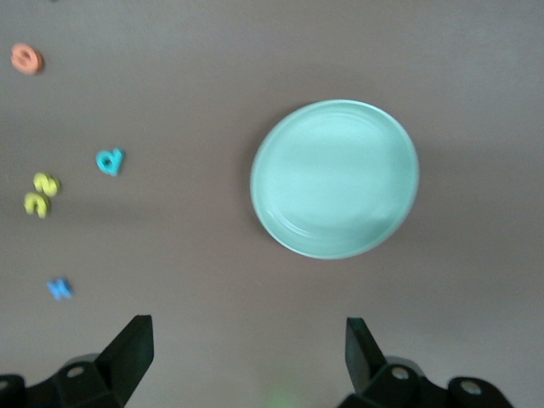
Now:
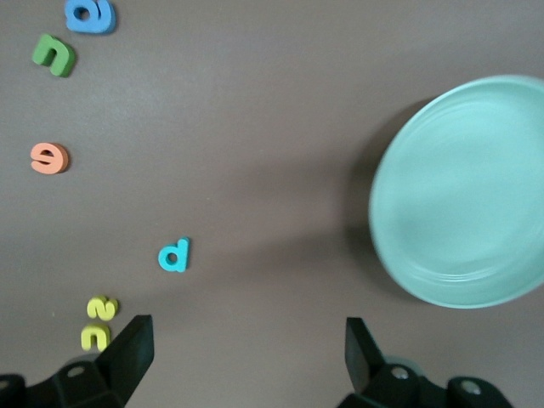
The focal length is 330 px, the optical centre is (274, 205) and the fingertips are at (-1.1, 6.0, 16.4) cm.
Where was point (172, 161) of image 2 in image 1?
[121, 90]
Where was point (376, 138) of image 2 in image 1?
[268, 123]
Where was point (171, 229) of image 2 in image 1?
[110, 140]
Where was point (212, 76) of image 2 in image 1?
[167, 37]
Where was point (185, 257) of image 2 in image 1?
[118, 165]
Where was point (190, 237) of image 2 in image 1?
[124, 151]
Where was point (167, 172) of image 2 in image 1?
[116, 97]
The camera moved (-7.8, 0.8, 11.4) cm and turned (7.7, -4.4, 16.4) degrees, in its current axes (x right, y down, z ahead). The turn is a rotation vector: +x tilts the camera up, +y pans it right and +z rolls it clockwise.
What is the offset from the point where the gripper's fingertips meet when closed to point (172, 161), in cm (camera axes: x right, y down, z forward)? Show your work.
In image 1: (121, 90)
Lens distortion: small
Without the rotation = (121, 90) rotated by (-7.7, 4.4, -16.4) degrees = (136, 181)
Shift in x = 136 - 172 = -36 px
Pixels from centre = 136 - 274 = -138 px
Depth = (focal length * move right - pixels from centre * move ahead) / shift = (330 * (-7.8) - (-138) * 11.4) / (-36) = (-2574 - (-1573.2)) / (-36) = -1000.8 / (-36) = 27.8 cm
Right of the camera = (x - centre x) * depth / focal length = (172 - 274) * 27.8 / 330 = -8.6 cm
Down from the camera = (y - centre y) * depth / focal length = (161 - 205) * 27.8 / 330 = -3.7 cm
From the fingertips = (right, down, depth) - fingertips = (-8.6, -3.7, 27.8) - (-1.1, 6.0, 16.4) = (-7.5, -9.7, 11.4) cm
Between the fingers? no
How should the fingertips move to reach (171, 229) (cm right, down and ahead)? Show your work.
In image 1: (110, 140)
Lens distortion: small
Without the rotation = (110, 140) rotated by (-7.7, 4.4, -16.4) degrees = (136, 229)
Shift in x = 136 - 171 = -35 px
Pixels from centre = 136 - 274 = -138 px
Depth = (focal length * move right - pixels from centre * move ahead) / shift = (330 * (-7.8) - (-138) * 11.4) / (-35) = (-2574 - (-1573.2)) / (-35) = -1000.8 / (-35) = 28.6 cm
Right of the camera = (x - centre x) * depth / focal length = (171 - 274) * 28.6 / 330 = -8.9 cm
Down from the camera = (y - centre y) * depth / focal length = (229 - 205) * 28.6 / 330 = 2.1 cm
From the fingertips = (right, down, depth) - fingertips = (-8.9, 2.1, 28.6) - (-1.1, 6.0, 16.4) = (-7.8, -3.9, 12.2) cm
Between the fingers? no
